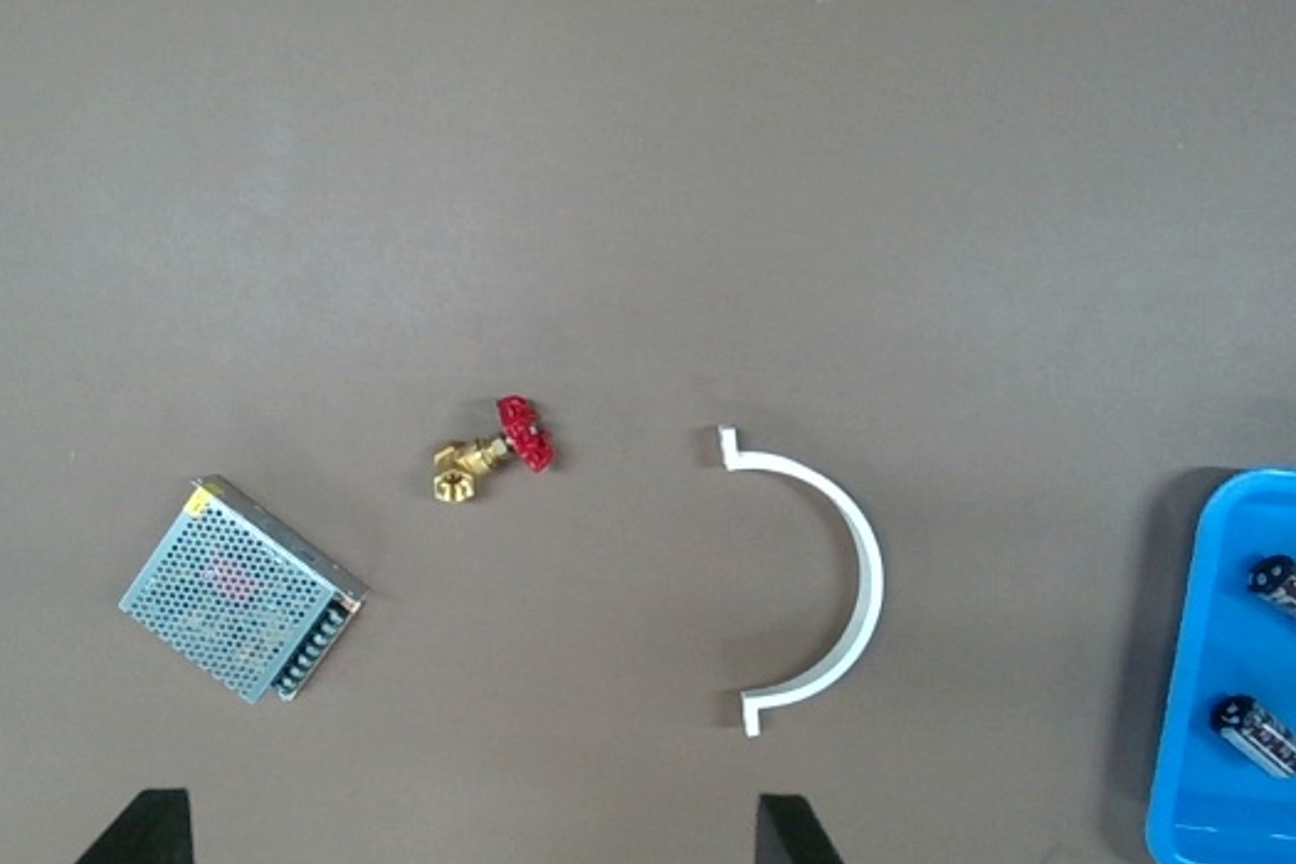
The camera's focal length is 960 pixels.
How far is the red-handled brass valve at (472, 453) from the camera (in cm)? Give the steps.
Physical size ≈ 7.2 cm
Edges: (435, 469), (542, 426)
Size in the image = sqrt((542 - 435)^2 + (469 - 426)^2) = 115 px
Depth = focal length * physical size / size in the image = 960 * 7.2 / 115 = 60.1 cm
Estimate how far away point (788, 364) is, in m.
0.602
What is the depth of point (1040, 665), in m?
0.615
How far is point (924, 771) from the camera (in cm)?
63.0
